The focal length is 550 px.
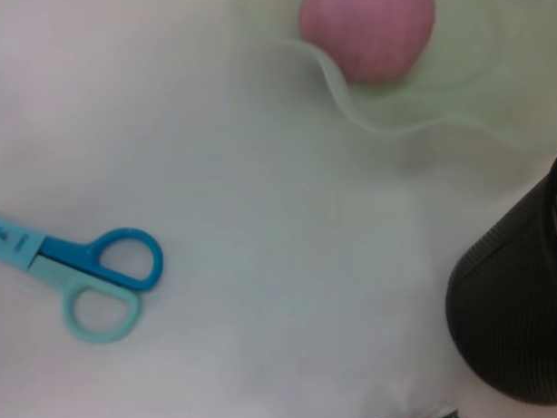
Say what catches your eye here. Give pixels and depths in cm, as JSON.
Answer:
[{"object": "scissors", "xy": [91, 277], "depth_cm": 24.5}, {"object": "pen holder", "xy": [525, 304], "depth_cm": 17.7}]

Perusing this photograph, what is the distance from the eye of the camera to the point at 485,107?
0.962 ft

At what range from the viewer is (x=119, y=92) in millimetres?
293

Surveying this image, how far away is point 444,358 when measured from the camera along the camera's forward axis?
0.240 m

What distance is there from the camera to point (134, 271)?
252 mm

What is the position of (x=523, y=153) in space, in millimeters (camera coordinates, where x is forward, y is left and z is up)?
(283, -126, 28)

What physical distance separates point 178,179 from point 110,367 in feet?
0.303

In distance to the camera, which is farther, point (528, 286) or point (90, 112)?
point (90, 112)

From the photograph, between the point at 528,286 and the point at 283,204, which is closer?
the point at 528,286

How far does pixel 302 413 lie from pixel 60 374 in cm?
10.3

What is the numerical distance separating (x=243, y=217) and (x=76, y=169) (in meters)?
0.086

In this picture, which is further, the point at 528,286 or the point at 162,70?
the point at 162,70

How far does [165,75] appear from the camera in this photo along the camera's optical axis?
0.978 feet

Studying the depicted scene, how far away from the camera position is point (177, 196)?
0.269 m

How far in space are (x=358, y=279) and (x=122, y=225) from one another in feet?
0.375

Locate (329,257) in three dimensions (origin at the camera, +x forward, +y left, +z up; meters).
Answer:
(0.258, -0.024, -0.023)

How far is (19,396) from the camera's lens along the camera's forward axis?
0.230 meters

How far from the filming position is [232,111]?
0.951ft
